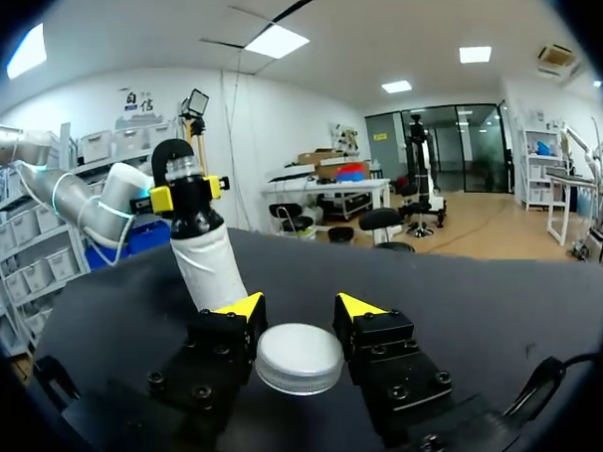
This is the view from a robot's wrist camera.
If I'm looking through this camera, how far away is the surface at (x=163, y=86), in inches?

About 65.2 in from the camera.

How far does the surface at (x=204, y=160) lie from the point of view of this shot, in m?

Roughly 2.218 m.

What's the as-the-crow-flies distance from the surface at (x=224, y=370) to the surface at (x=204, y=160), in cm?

Roughly 255.6 cm in a straight line.

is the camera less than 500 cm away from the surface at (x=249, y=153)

yep

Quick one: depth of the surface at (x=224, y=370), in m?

About 0.080 m from the camera.

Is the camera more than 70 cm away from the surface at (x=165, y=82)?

yep

